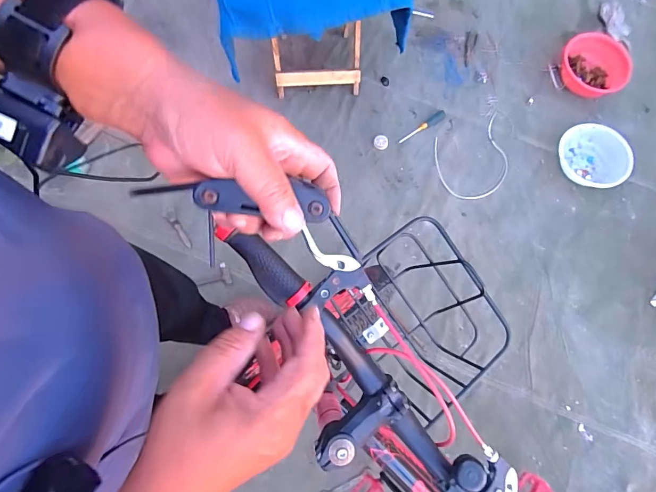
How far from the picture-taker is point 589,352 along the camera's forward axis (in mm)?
1190

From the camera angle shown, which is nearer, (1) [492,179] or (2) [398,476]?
(2) [398,476]

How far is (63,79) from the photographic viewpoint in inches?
9.73

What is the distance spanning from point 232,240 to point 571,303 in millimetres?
1238

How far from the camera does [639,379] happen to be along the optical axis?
1152 mm

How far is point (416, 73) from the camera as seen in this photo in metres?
1.478

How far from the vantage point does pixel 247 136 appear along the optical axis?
0.236m

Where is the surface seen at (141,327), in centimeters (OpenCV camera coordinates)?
(-18.4, 8.1, 40.1)

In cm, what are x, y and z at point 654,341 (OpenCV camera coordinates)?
(102.7, 29.8, 118.4)

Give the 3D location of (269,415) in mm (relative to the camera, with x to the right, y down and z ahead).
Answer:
(-34, 101, 236)

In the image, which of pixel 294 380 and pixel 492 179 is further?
pixel 492 179

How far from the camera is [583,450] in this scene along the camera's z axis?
3.606 feet

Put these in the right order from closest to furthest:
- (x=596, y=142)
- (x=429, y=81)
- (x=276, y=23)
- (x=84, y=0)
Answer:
1. (x=84, y=0)
2. (x=276, y=23)
3. (x=596, y=142)
4. (x=429, y=81)

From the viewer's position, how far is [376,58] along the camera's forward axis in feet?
5.011

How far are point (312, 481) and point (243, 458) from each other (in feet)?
3.186

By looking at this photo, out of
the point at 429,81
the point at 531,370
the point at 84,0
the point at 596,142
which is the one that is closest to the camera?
the point at 84,0

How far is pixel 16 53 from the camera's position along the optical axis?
23.3 cm

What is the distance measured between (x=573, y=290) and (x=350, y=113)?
0.995 meters

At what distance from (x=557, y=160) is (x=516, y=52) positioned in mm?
462

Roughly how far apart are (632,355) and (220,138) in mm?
1438

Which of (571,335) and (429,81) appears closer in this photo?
(571,335)

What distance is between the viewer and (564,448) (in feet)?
3.618

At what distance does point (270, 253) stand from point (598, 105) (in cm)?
154.7
